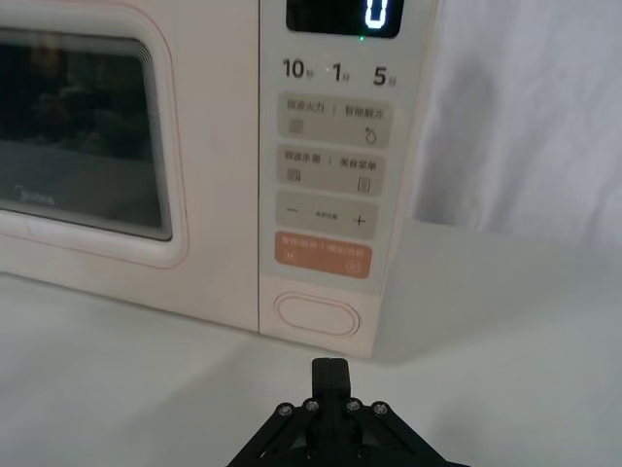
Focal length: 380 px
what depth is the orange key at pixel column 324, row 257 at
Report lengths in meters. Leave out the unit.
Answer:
0.23
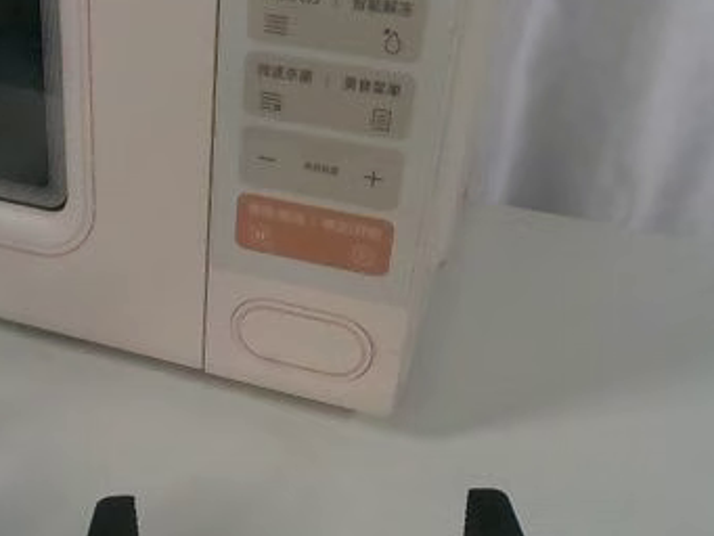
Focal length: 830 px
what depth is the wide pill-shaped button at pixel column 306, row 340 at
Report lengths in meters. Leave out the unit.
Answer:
0.32
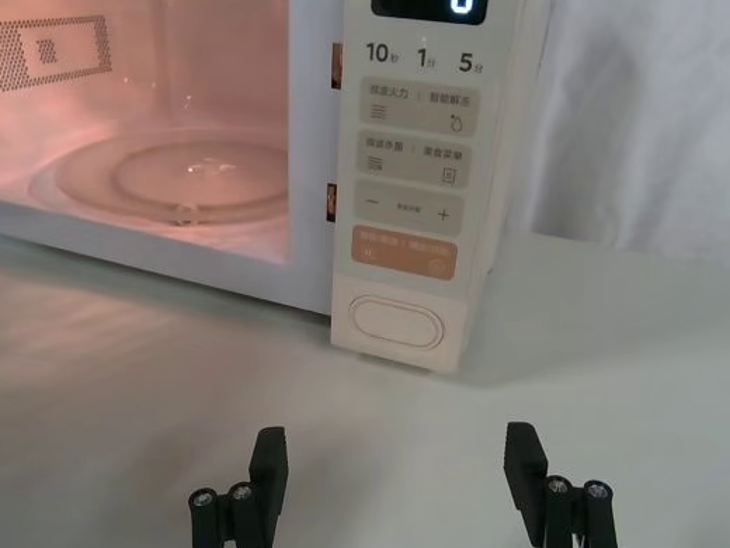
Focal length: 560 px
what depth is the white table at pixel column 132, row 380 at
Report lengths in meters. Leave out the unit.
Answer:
0.33
